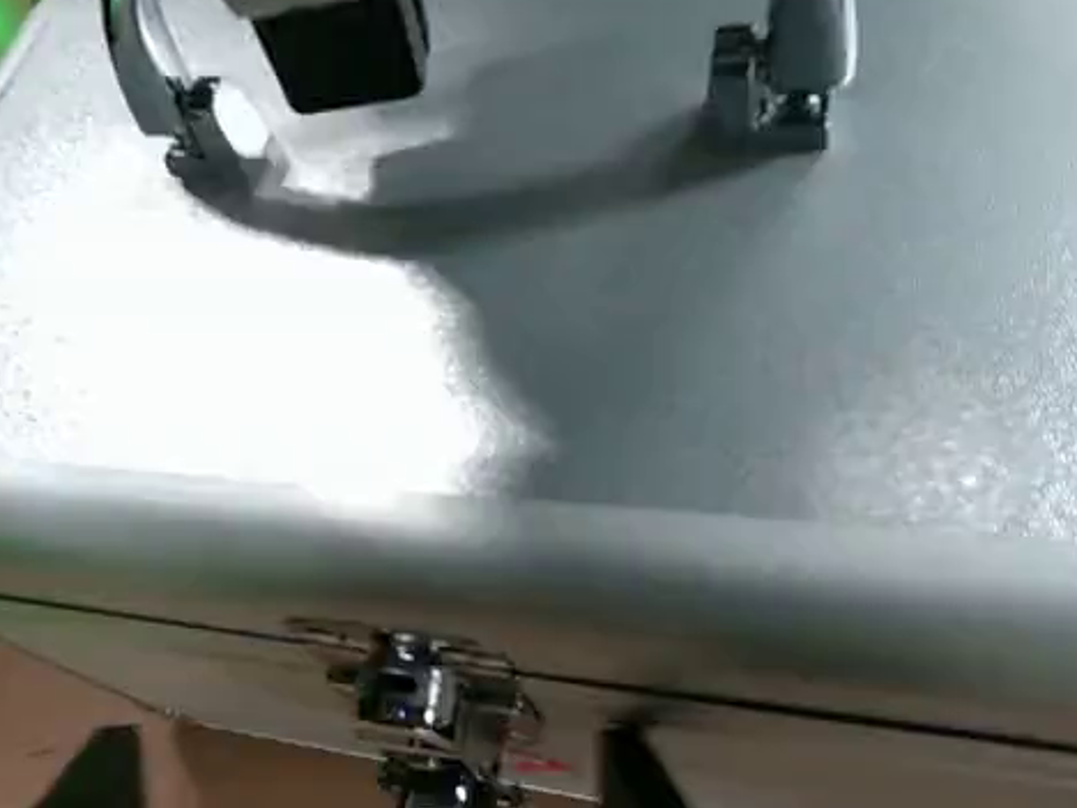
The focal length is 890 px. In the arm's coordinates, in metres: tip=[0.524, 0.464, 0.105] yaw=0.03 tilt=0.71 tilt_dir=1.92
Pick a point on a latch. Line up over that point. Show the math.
Latch: at (431, 700)
Going straight down, the gripper lands at: (377, 742)
Offset right in the picture ≈ 0.017 m
Offset up in the picture ≈ -0.002 m
Picture right, in the arm's axes = (cos(yaw), sin(yaw)) = (cos(0.03), sin(0.03)) = (1.000, 0.030)
Picture up, in the arm's axes = (-sin(yaw), cos(yaw)) = (-0.030, 1.000)
Move = offset right * picture right + offset up * picture up = 0.017 * (1.000, 0.030) + (-0.002) * (-0.030, 1.000) = (0.017, -0.001) m
Target = tip + move = (0.524, 0.464) + (0.017, -0.001) = (0.541, 0.463) m
Distance to move = sqrt(0.017^2 + (-0.001)^2) = 0.017 m
Lined up to begin with (within 0.02 m)? 0.017 < 0.02, so yes
